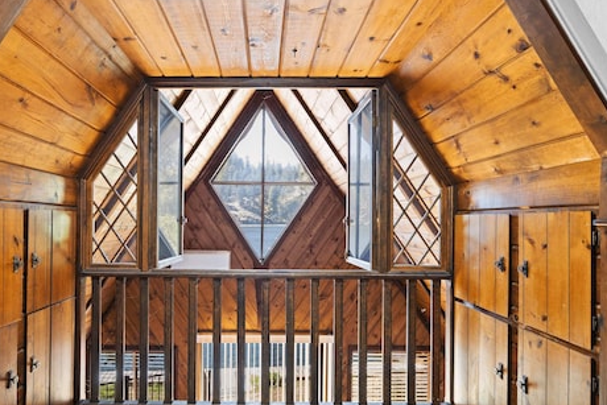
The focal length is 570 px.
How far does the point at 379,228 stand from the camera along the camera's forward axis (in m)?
3.12

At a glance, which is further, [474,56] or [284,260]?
[284,260]

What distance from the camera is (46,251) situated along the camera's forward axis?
2.54 meters

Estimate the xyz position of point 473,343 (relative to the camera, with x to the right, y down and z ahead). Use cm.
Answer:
(84, 70, 289)

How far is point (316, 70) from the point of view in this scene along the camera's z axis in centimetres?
293

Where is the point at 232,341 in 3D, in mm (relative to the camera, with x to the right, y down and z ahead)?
(-775, 1517, 6164)

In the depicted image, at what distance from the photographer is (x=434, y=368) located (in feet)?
10.4

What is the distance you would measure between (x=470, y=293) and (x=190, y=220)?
343cm

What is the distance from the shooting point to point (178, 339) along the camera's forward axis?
18.6ft

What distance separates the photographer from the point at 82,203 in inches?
118

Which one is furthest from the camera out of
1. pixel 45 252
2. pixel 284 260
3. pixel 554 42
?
pixel 284 260

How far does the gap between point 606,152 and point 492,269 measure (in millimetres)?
1078

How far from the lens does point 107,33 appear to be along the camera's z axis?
7.47 feet

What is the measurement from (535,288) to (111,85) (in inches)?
81.1

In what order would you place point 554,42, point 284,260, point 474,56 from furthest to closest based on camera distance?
point 284,260 → point 474,56 → point 554,42

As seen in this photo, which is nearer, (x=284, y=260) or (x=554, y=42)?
(x=554, y=42)

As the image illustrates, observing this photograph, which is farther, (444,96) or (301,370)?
(301,370)

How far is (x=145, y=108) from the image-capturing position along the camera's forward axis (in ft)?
9.97

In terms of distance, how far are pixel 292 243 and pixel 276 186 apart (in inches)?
23.8

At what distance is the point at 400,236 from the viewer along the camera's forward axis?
13.6 ft

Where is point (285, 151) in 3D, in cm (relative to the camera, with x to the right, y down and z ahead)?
(-18, -52, 574)

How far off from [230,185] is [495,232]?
138 inches

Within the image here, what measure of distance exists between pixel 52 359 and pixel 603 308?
2289mm
